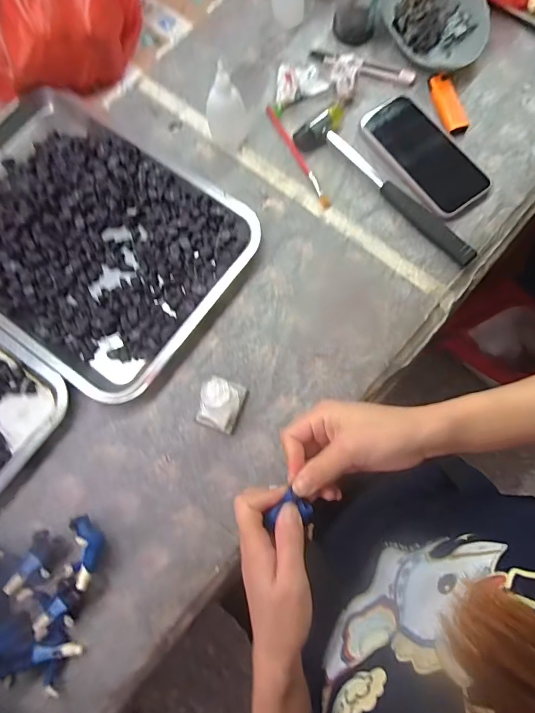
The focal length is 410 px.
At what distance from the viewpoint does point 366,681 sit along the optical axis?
0.250m

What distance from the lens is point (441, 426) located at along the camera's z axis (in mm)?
294

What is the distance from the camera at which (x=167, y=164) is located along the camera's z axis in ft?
1.574

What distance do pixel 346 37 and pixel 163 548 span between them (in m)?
0.635

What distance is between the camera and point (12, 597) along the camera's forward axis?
0.371 meters

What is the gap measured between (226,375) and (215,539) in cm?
16.4

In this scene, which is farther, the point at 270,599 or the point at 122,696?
the point at 122,696

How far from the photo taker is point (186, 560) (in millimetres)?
388

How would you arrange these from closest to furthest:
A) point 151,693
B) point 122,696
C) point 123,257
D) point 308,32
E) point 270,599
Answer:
point 270,599 < point 122,696 < point 123,257 < point 308,32 < point 151,693

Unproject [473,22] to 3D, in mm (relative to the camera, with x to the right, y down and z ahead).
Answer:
(253, -409, 524)

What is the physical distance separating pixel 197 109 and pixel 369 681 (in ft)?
1.959

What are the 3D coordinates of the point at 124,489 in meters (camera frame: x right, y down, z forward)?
(-0.145, 0.134, 0.406)

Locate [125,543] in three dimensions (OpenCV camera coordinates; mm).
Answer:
(-139, 184, 392)

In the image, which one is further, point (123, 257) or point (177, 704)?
point (177, 704)

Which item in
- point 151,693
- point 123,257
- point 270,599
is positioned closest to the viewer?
point 270,599

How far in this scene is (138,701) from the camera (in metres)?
0.977

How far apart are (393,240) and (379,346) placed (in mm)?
126

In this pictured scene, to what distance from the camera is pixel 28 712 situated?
1.179 feet

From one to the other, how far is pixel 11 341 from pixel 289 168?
14.42 inches

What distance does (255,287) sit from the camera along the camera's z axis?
46.1cm

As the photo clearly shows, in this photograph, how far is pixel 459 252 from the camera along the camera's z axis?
1.508 feet

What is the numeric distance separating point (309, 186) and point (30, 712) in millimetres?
601

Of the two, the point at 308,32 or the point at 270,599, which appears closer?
the point at 270,599
